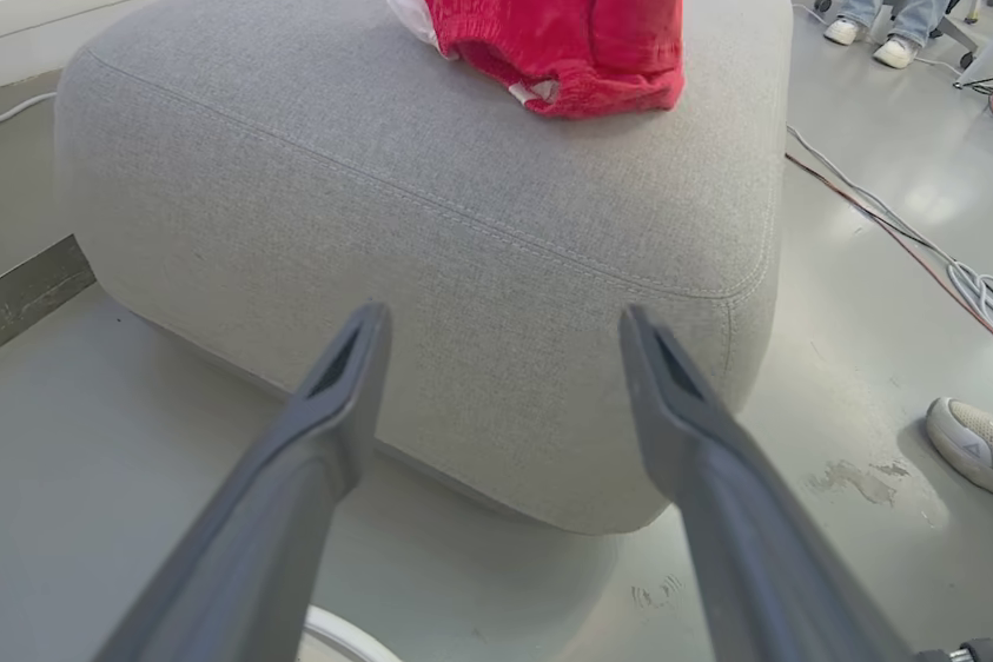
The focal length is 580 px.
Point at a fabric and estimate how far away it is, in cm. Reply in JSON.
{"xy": [304, 172], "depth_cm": 35.0}
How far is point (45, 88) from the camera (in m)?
0.77
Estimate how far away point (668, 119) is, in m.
0.41
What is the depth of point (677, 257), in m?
0.33
